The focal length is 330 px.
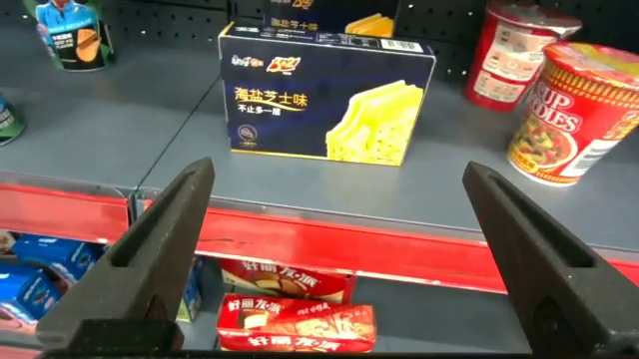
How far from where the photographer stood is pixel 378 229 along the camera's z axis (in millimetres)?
248

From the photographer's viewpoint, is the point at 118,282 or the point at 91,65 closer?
the point at 118,282

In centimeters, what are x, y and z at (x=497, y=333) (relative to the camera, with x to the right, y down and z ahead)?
(35.0, 30.1, 62.6)

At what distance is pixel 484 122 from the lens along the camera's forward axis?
1.250ft

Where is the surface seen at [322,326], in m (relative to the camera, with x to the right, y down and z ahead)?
(0.008, 0.223, 0.489)

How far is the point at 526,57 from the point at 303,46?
0.27 m

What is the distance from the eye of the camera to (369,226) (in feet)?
0.82

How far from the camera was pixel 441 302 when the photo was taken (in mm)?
659

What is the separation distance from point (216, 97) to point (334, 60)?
183 mm

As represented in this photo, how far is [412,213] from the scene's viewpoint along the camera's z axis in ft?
0.85

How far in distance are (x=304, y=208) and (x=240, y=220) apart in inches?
1.95

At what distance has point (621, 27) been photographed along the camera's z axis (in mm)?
401

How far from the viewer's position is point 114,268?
7.4 centimetres

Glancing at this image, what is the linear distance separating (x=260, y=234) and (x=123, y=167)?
0.430 feet

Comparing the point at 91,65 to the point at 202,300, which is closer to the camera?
the point at 91,65

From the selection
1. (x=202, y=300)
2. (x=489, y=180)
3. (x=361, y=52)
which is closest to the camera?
(x=489, y=180)

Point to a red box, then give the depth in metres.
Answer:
(295, 324), 0.488 metres

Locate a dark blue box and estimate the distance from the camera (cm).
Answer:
(324,95), 25.3 cm

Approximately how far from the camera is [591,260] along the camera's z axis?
7.8 cm
